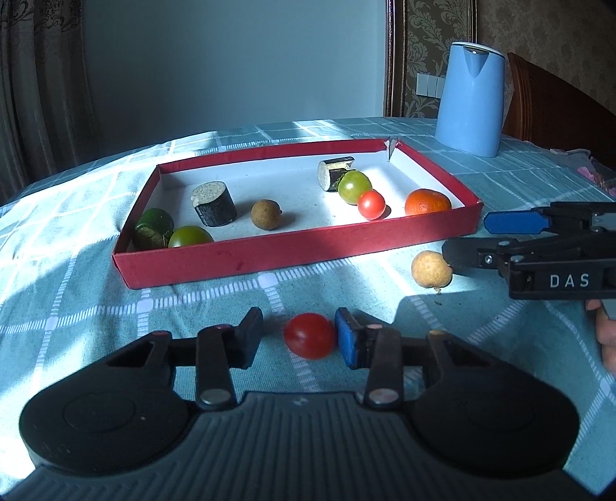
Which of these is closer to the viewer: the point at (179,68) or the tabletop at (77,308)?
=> tabletop at (77,308)
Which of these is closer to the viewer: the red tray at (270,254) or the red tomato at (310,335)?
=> red tomato
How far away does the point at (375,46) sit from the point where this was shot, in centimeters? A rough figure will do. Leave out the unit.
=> 89
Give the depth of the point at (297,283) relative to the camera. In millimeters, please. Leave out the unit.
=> 198
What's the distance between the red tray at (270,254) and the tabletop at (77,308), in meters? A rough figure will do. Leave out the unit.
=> 0.16
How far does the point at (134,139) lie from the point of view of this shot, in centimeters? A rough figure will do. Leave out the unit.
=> 102
